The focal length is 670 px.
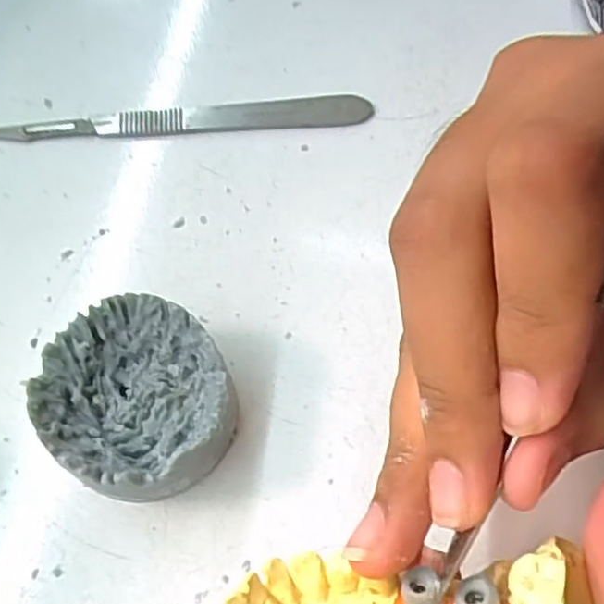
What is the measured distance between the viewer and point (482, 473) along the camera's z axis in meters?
0.110

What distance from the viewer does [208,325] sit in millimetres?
210

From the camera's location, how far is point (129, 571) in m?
0.179

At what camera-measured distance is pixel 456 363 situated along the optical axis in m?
0.108

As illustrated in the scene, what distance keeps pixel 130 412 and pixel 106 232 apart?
0.068 m

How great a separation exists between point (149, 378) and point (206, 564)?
2.10 inches

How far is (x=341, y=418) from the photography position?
0.198 meters

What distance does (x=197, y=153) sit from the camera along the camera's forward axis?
9.45 inches

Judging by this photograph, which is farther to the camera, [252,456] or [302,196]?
[302,196]

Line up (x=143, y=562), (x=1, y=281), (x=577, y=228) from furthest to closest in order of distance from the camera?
(x=1, y=281) > (x=143, y=562) > (x=577, y=228)

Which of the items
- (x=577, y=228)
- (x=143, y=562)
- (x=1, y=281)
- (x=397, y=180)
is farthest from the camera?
(x=397, y=180)

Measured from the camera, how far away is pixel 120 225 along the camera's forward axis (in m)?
0.226

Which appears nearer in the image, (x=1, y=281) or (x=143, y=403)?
(x=143, y=403)

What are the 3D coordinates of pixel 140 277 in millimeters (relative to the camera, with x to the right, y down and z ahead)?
(-53, -8, 217)

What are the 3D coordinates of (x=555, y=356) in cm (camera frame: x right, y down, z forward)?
(3.8, 0.8, 10.1)

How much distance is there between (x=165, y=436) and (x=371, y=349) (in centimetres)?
6.8

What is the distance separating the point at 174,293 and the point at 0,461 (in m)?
0.071

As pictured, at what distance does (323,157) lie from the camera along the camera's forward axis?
0.239 metres

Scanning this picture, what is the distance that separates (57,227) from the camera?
0.225 metres

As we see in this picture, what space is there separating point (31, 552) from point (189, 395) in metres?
0.059

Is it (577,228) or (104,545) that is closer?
(577,228)

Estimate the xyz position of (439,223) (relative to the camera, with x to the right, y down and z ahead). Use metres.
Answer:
(0.022, -0.012, 0.106)
